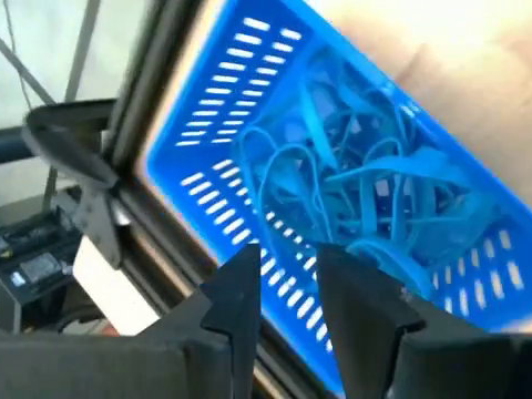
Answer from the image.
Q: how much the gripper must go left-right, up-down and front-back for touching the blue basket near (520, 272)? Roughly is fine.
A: Right: 83 mm, down: 10 mm, forward: 13 mm.
